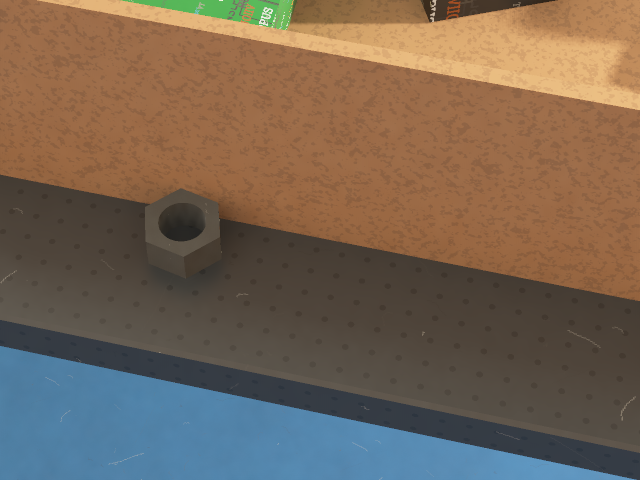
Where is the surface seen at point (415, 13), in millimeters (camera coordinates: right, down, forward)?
(48, -114, 704)

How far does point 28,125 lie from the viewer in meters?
0.61

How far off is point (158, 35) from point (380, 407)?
0.18 m

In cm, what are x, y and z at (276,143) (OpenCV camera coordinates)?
(-1.8, -4.0, 57.9)

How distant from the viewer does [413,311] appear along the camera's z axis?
0.60 metres

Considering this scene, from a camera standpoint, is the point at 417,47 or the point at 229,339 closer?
the point at 229,339

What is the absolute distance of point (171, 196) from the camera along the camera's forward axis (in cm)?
61.7

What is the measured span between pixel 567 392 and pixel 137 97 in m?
0.21

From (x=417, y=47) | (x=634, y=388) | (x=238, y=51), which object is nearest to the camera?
(x=238, y=51)

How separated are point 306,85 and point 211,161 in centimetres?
7.2

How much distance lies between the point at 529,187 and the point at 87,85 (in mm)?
185

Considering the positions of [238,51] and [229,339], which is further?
[229,339]

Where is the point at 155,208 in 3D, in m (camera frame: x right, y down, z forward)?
(-0.072, -0.014, 0.613)

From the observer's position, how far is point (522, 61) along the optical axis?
686 mm

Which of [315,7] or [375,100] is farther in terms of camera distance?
[315,7]

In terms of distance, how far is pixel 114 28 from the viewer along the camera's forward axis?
54.5 centimetres

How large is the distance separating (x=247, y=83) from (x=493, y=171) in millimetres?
104

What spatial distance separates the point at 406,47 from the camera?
690 millimetres

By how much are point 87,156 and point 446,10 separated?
0.650 ft

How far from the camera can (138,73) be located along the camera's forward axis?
563 mm

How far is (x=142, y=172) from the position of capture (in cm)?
61.7

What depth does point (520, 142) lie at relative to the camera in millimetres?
544

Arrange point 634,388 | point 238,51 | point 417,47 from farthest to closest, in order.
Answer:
point 417,47 → point 634,388 → point 238,51
